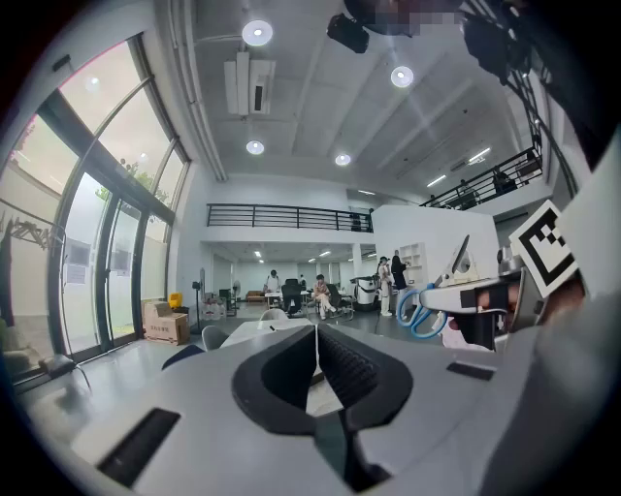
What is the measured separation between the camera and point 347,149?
480.5 centimetres

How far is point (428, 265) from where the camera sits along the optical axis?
313.4 cm

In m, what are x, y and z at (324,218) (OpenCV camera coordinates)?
(0.452, -1.112, 5.063)

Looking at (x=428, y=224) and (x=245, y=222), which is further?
(x=245, y=222)

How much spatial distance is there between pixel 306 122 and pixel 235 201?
3419mm

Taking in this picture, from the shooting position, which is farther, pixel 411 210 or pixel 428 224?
pixel 411 210

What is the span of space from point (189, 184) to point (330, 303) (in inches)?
189.60

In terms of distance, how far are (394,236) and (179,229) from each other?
585.6 centimetres

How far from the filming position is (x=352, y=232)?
5.012 m

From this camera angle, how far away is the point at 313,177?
5158 mm

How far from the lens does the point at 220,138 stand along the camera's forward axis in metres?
3.656

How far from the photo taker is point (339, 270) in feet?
24.072

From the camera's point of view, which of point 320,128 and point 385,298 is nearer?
point 385,298

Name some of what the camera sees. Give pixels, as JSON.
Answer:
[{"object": "scissors", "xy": [405, 316]}]

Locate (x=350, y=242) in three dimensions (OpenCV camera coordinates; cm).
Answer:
(134.0, -24.8, 491.2)

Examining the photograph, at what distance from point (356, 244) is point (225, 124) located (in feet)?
19.107

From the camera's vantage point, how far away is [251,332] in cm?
100.3

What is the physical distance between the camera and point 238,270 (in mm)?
6506
